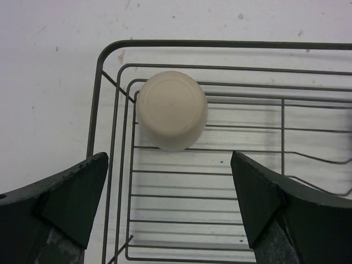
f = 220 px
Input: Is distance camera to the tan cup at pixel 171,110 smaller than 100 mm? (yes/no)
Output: no
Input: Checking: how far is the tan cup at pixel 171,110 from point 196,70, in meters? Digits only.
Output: 0.160
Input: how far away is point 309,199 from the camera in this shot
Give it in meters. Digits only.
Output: 0.069
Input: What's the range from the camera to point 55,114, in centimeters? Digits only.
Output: 29.5
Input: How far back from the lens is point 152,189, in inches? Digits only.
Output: 11.3
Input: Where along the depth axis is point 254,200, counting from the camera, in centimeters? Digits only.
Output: 10.5
